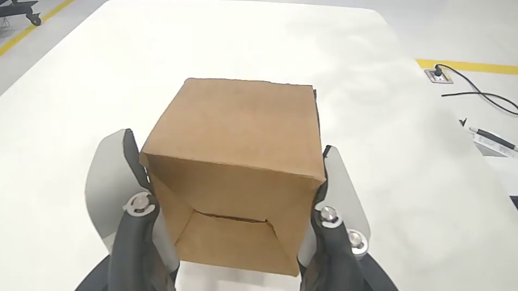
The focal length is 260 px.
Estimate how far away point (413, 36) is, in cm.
169.9
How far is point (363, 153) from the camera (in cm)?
27.0
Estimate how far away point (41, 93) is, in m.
0.337
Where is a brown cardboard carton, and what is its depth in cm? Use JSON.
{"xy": [231, 157], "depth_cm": 10.5}
